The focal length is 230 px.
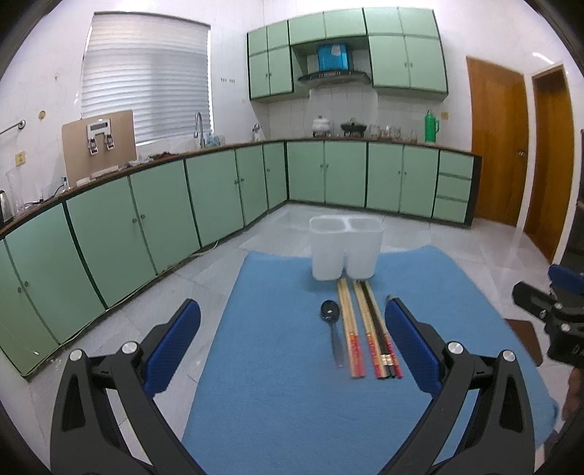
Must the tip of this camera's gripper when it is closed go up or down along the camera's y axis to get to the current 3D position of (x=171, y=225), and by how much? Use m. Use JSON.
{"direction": "up", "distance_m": 0.132}

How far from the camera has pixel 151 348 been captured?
0.219ft

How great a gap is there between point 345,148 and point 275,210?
3.414 ft

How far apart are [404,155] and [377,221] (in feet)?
6.095

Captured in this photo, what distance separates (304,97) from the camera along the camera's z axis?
254.1cm

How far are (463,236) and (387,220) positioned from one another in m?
0.818

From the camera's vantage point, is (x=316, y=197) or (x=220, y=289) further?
(x=316, y=197)

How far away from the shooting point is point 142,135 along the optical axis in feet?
4.745

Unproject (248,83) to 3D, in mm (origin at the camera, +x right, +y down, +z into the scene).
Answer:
(-600, -2058, 2392)

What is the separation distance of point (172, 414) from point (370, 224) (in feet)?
3.093

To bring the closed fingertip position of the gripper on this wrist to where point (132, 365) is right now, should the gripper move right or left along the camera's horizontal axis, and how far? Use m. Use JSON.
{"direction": "left", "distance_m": 0.056}

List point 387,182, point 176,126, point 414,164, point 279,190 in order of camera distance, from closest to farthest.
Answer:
1. point 176,126
2. point 414,164
3. point 387,182
4. point 279,190

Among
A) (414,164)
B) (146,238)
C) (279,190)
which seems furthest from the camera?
(279,190)

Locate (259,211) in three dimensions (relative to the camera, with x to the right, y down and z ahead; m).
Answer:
(-0.341, -0.280, 2.236)

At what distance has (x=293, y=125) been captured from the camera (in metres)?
2.856

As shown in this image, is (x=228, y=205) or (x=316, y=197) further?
(x=316, y=197)

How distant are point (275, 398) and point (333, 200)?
2389 millimetres

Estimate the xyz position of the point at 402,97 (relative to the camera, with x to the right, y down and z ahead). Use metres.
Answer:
(1.298, -1.688, 2.041)

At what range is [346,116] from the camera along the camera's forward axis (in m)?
2.480

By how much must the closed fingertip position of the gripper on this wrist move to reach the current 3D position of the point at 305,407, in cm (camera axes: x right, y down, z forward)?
(1.6, 18.2, 10.0)

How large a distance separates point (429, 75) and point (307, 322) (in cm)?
244.9

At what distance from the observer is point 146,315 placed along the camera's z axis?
1042mm

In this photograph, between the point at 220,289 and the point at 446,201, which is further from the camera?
the point at 446,201

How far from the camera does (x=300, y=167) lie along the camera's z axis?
2507 millimetres

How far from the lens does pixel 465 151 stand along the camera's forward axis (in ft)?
5.128

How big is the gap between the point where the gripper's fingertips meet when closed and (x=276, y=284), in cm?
36.0

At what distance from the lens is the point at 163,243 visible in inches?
52.35
